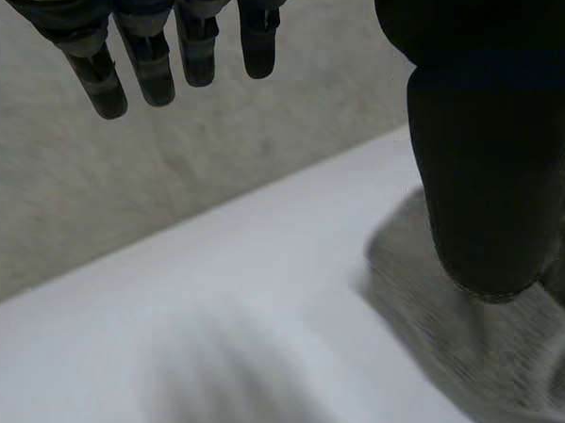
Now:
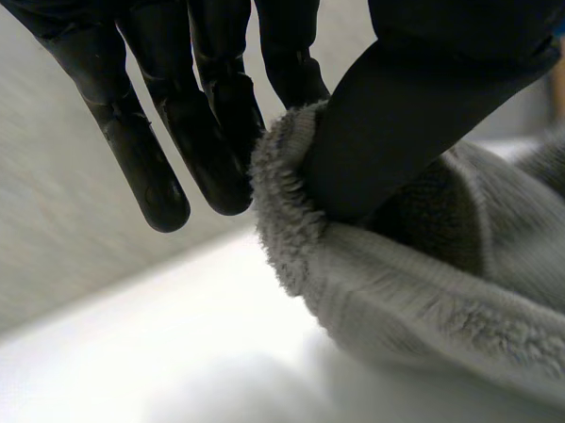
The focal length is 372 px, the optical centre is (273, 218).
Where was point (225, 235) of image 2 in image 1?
[239, 194]
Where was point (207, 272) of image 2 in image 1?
[226, 225]
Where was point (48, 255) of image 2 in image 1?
[88, 208]
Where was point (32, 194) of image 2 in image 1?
[73, 154]
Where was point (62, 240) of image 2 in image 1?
[99, 195]
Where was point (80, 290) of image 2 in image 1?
[115, 238]
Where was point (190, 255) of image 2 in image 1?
[208, 210]
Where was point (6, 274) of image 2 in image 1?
[53, 223]
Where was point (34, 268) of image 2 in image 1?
[76, 219]
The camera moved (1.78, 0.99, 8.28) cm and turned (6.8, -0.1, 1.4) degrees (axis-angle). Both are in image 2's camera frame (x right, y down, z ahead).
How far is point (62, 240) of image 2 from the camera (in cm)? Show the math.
In image 1: (99, 195)
Lens distortion: small
Without the rotation = (99, 195) rotated by (-6.8, 0.1, -1.4) degrees = (100, 243)
Parallax in x = 100 - 62 = 38 px
Pixels from centre = 100 - 273 = -173 px
Depth = (focal length * move right - pixels from centre * move ahead) / parallax = (372 * 1.78 - (-173) * 8.28) / 38 = (662.16 - (-1432.44)) / 38 = 2094.6 / 38 = 55.1 cm
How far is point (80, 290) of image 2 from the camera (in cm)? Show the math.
In image 1: (115, 238)
Lens distortion: small
Without the rotation = (115, 238) rotated by (-6.8, 0.1, -1.4) degrees = (115, 287)
Parallax in x = 115 - 80 = 35 px
Pixels from centre = 115 - 273 = -158 px
Depth = (focal length * move right - pixels from centre * move ahead) / parallax = (372 * 1.78 - (-158) * 8.28) / 35 = (662.16 - (-1308.24)) / 35 = 1970.4 / 35 = 56.3 cm
